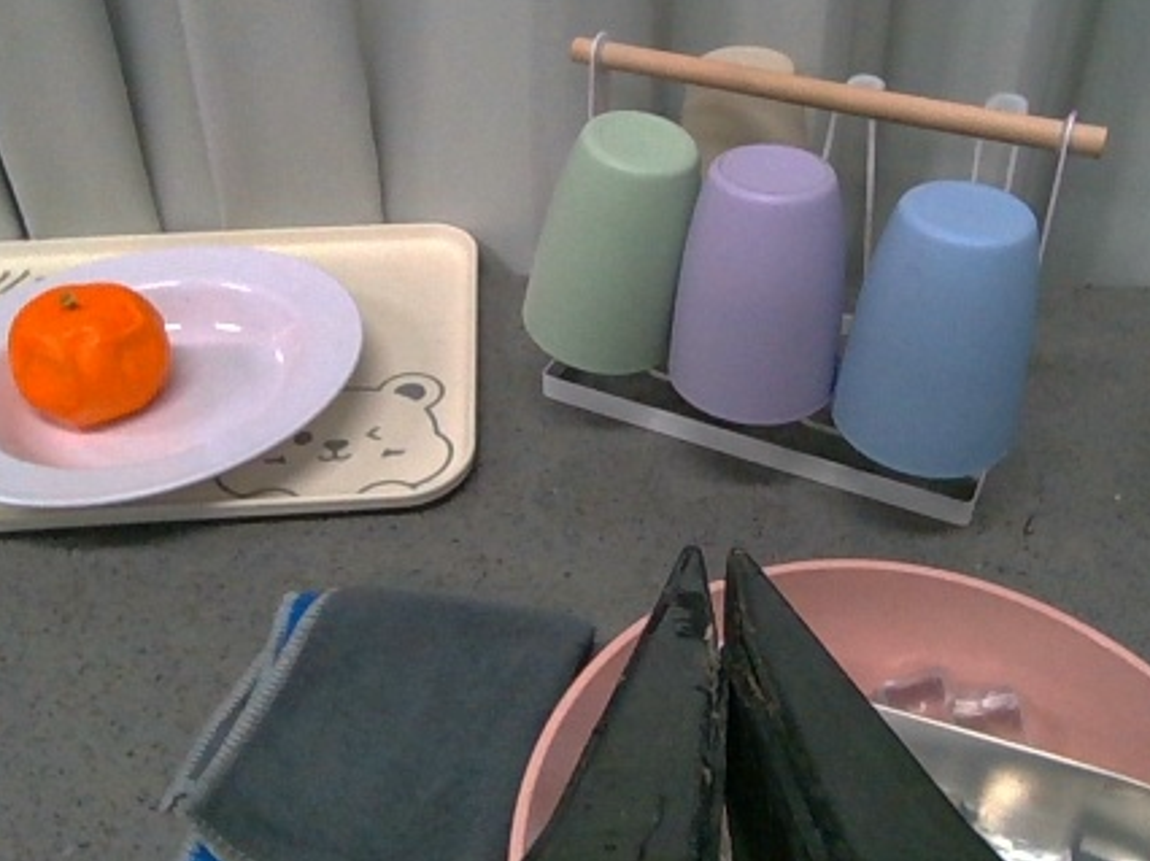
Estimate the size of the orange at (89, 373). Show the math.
True span: about 7.3 cm
Opposite edges: (89, 284), (89, 427)
Apparent span = 427 - 284 = 143 px
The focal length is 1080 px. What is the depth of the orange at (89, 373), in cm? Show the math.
Distance from the camera = focal length * true span / apparent span = 1080 * 7.3 / 143 = 55.1 cm
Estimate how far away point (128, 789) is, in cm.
38.8
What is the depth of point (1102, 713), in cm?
31.4
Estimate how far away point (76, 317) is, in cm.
53.3
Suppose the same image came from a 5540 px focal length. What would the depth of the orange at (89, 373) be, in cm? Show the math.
Distance from the camera = focal length * true span / apparent span = 5540 * 7.3 / 143 = 282.8 cm
